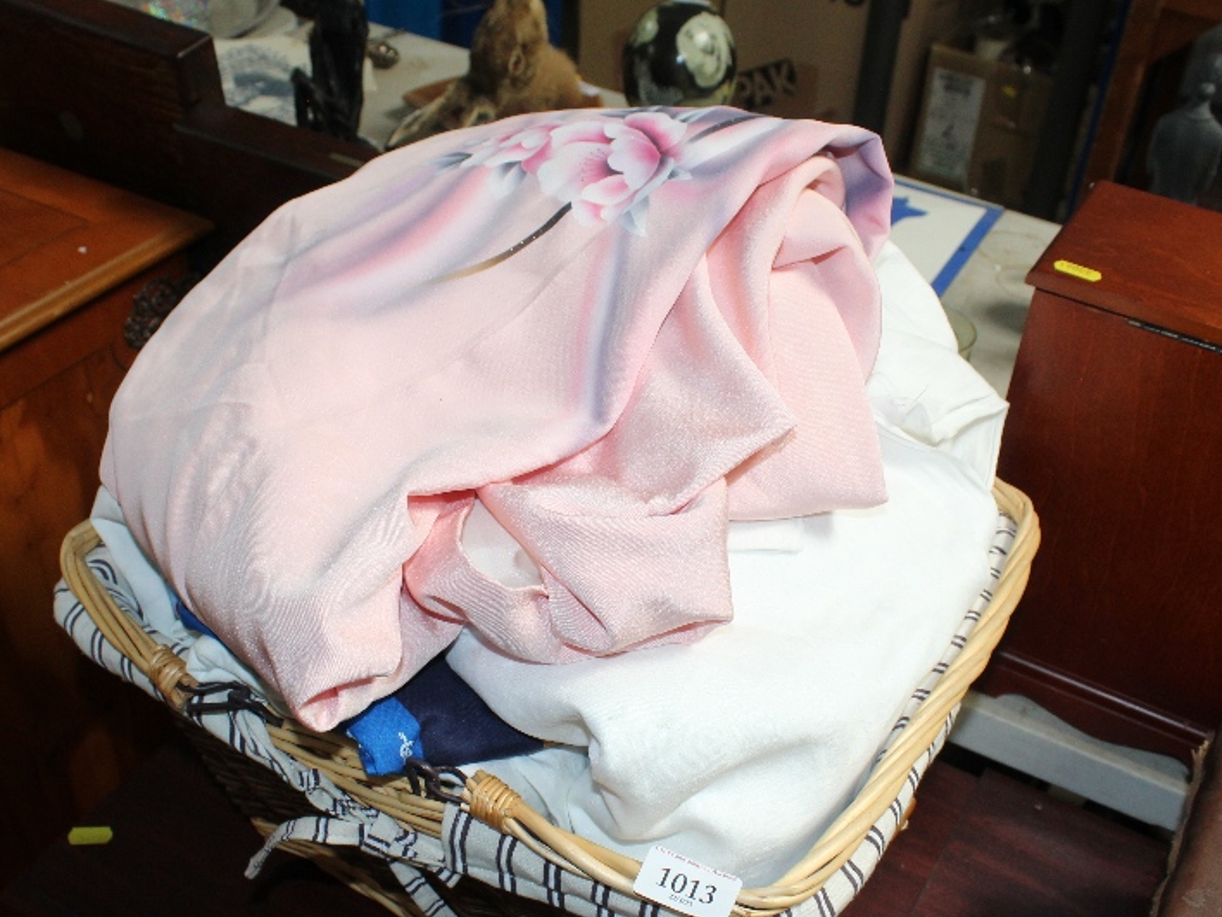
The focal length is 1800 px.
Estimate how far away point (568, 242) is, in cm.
86.1
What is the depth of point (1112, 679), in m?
1.177
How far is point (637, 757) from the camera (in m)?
0.766
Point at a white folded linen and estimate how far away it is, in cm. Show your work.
Location: (784, 643)
Opposite edges: (582, 834), (1001, 404)
Size in the image = √((1001 − 582)² + (834 − 404)²) = 600 px
Physical size ≈ 27.4 cm
Distance from the camera = focal length × physical size ÷ size in the image = 1800 × 27.4 ÷ 600 = 82.2 cm
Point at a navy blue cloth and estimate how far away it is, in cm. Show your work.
Location: (434, 726)
Opposite edges: (346, 726), (541, 741)
Size in the image = √((541 − 346)² + (741 − 726)²) = 196 px
Physical size ≈ 9.1 cm
Distance from the camera = focal length × physical size ÷ size in the image = 1800 × 9.1 ÷ 196 = 83.6 cm
